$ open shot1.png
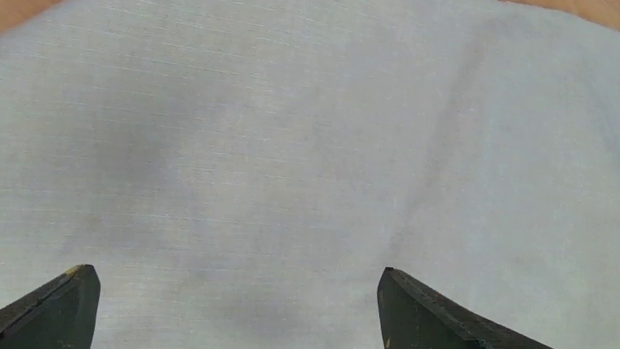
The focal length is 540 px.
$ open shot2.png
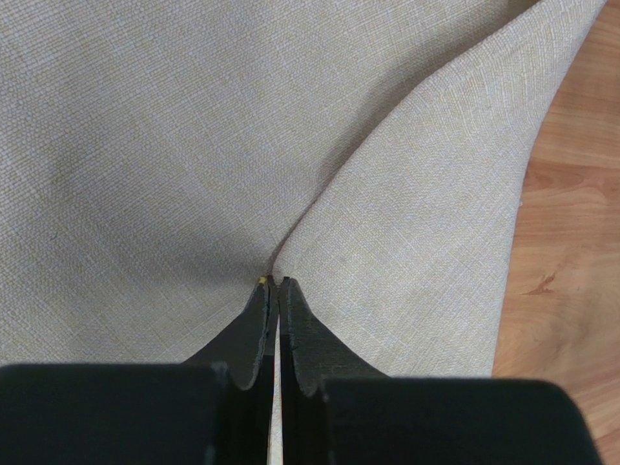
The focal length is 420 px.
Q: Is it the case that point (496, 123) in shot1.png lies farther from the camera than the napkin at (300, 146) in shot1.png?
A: yes
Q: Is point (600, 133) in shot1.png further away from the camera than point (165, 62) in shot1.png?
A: yes
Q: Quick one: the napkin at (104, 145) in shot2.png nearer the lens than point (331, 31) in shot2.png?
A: yes
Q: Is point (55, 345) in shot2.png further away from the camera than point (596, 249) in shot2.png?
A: no
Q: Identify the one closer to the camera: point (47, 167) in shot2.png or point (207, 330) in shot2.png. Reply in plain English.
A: Of point (47, 167) in shot2.png and point (207, 330) in shot2.png, the lower depth value goes to point (47, 167) in shot2.png.
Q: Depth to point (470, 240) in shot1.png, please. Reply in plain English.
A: From the lens, point (470, 240) in shot1.png is about 34.6 cm away.
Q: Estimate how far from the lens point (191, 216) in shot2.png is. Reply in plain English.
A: The distance between the lens and point (191, 216) in shot2.png is 13.6 cm.
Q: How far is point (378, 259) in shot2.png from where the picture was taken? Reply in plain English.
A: Point (378, 259) in shot2.png appears at a camera distance of 18.1 cm.
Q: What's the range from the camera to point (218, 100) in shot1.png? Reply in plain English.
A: Point (218, 100) in shot1.png sits 27.5 cm from the camera.
